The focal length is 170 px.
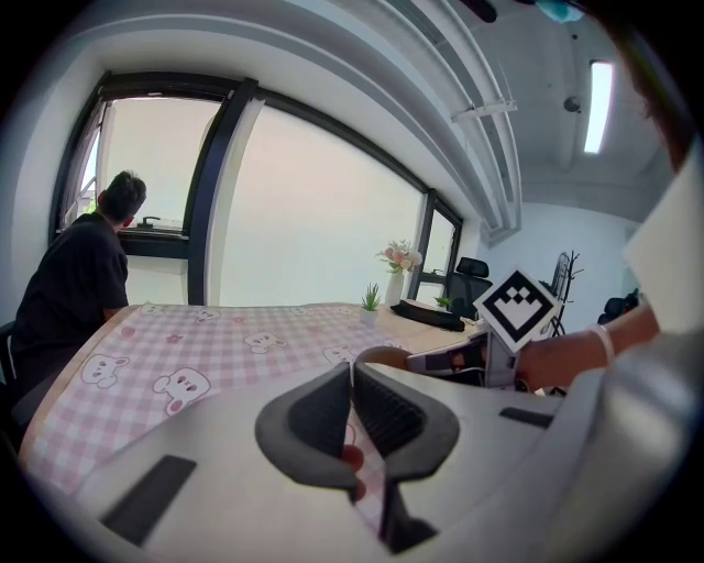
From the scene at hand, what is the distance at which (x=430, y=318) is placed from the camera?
0.699 metres

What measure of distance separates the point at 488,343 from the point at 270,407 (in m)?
0.189

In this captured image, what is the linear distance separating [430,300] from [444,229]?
0.924m

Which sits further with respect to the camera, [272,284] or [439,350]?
[272,284]

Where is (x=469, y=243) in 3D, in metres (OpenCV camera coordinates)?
(1.605, -0.520, 1.969)

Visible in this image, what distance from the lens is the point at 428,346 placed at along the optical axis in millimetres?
450

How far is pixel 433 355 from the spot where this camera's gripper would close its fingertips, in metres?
0.127

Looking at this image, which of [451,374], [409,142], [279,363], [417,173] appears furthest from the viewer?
[417,173]

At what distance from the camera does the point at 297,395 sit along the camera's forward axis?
61 millimetres

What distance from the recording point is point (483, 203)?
5.874ft

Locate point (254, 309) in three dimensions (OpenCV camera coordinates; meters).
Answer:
(-0.313, 0.091, 0.487)

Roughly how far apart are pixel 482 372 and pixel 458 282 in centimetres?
169.5

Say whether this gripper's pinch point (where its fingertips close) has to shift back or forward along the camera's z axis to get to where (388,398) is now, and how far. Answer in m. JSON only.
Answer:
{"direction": "back", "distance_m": 0.042}

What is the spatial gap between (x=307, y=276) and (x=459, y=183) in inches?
62.59

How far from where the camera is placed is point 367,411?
84 mm

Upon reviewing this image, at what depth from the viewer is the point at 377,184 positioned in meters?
1.162

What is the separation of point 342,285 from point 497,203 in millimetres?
2286

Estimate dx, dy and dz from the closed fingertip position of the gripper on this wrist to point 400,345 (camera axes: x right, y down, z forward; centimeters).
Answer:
(12.9, 12.7, 32.6)

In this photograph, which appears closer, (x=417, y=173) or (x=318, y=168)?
(x=318, y=168)

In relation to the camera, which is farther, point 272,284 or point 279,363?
point 272,284

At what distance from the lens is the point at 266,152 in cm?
70.1

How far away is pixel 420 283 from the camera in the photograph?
5.680 ft

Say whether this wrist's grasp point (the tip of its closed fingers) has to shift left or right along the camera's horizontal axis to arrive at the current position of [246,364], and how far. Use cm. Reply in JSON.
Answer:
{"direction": "left", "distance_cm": 19.6}

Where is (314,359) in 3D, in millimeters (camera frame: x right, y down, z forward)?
(-78, 160, 319)

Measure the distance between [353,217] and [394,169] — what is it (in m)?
0.573

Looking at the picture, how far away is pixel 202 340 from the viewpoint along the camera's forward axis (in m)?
0.269

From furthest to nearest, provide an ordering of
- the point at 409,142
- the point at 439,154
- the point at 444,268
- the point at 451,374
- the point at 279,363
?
the point at 444,268 → the point at 439,154 → the point at 409,142 → the point at 279,363 → the point at 451,374
